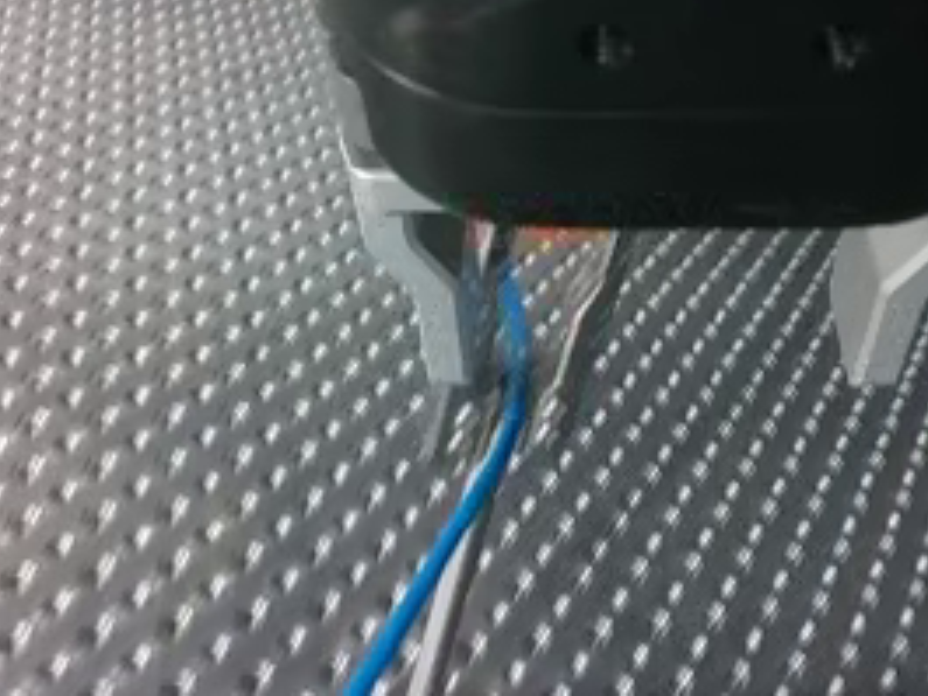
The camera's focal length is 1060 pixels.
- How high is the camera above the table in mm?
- 266 mm.
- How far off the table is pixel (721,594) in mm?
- 0 mm.
